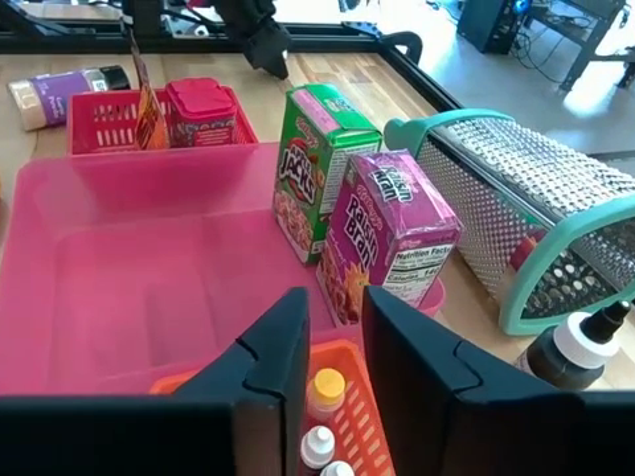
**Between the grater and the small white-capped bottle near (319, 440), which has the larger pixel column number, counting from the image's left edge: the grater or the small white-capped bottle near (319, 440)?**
the grater

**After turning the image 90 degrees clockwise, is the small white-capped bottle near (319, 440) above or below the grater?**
above

